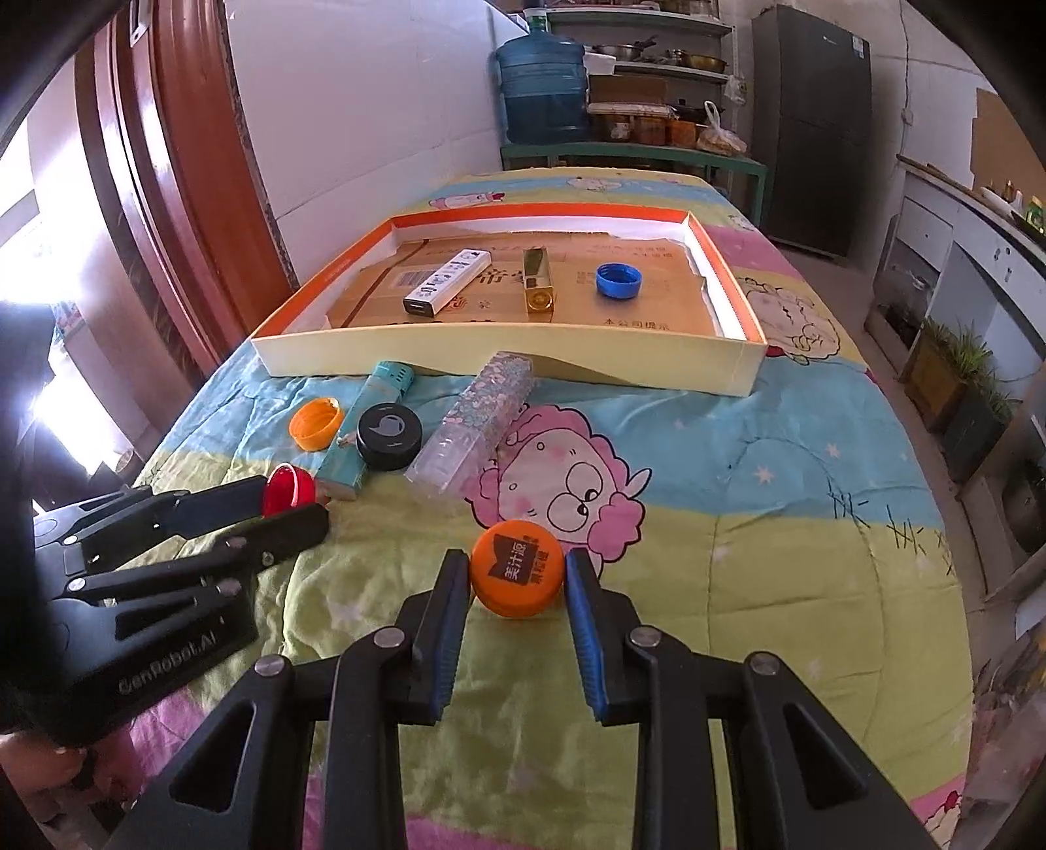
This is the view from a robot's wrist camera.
Would you say the orange cap at pixel 517,567 is wider than 15 mm?
=> yep
Give the 3D distance separating the blue cap at pixel 619,282 and the orange cap at pixel 517,567. Use millimetres. No need to be exact. Digits only.
=> 218
